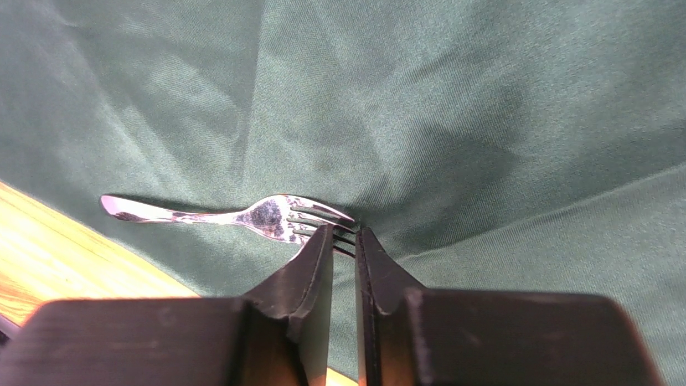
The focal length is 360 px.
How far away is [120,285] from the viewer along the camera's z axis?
0.760ft

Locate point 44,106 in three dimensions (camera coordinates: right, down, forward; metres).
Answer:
(-0.175, -0.051, 0.207)

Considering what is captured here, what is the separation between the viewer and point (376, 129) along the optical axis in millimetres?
139

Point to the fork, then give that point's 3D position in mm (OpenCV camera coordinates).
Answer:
(243, 215), at (-49, 11, 176)

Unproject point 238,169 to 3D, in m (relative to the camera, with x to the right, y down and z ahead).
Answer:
(-0.049, -0.011, 0.169)

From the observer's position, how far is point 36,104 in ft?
0.687

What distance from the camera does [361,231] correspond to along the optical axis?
135mm

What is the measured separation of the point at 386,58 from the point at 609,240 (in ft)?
0.330

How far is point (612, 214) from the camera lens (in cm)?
11.9

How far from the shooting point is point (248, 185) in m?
0.169

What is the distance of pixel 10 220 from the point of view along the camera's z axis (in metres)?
0.257

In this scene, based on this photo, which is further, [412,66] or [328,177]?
[328,177]

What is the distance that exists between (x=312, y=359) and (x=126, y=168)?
0.558ft

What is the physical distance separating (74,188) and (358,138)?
0.620 ft

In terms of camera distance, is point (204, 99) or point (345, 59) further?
point (204, 99)

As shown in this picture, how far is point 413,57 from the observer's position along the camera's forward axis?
0.127 metres

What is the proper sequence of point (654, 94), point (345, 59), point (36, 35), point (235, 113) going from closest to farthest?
1. point (654, 94)
2. point (345, 59)
3. point (235, 113)
4. point (36, 35)

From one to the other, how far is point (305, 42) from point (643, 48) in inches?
4.33
